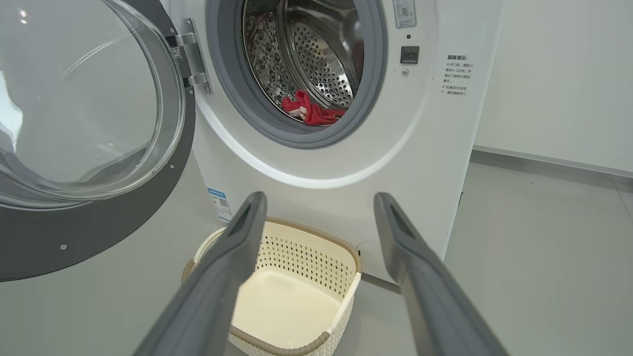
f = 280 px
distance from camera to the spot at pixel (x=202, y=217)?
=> 0.854 metres.
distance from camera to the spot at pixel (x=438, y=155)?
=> 0.397 metres.
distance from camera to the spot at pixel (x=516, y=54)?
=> 0.782 metres.
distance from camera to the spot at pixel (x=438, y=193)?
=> 0.425 metres.
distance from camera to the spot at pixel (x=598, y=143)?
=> 0.788 metres.
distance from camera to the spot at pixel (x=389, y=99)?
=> 0.407 metres.
